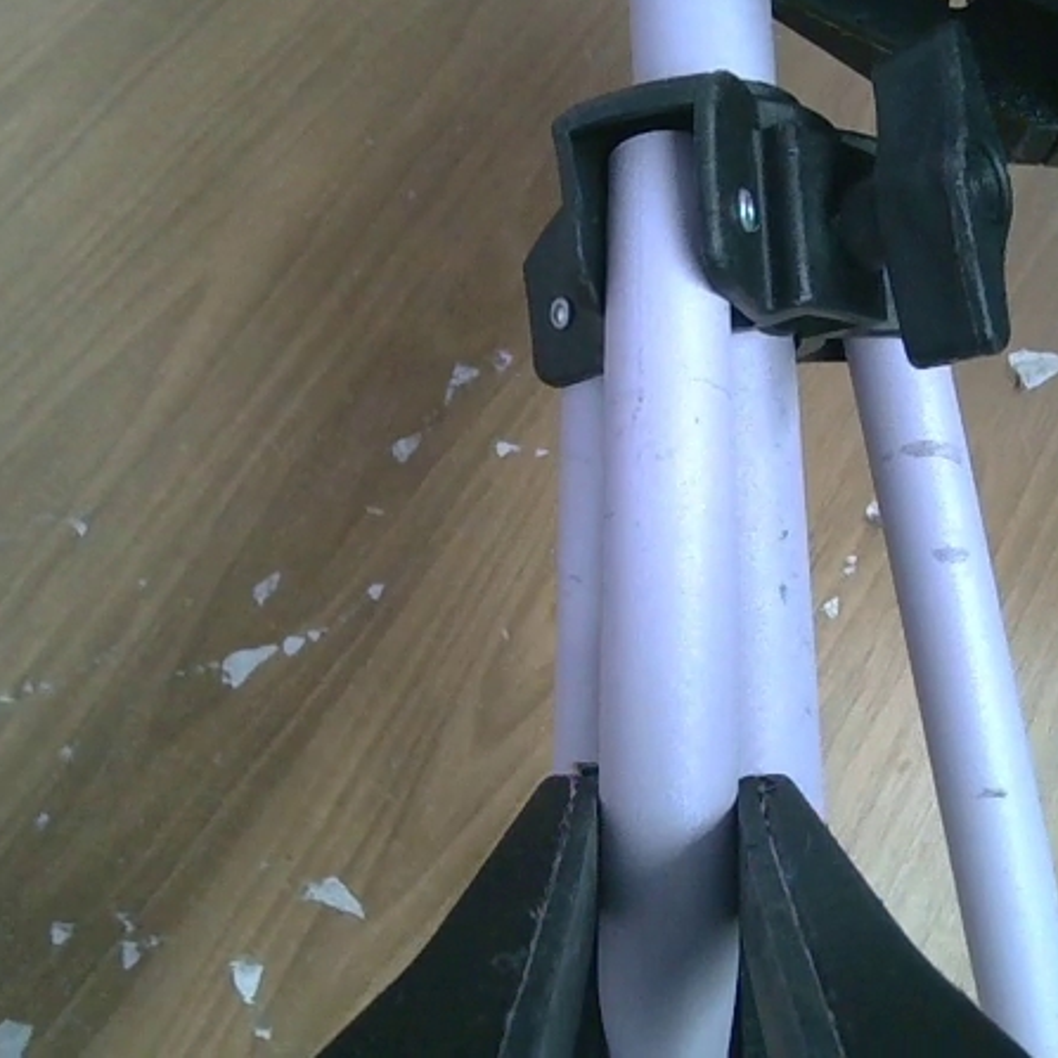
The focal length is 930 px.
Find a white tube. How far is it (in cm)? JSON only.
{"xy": [912, 417], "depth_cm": 11.9}
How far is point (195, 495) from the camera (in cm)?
23.4
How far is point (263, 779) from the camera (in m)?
0.22
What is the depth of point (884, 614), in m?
0.25
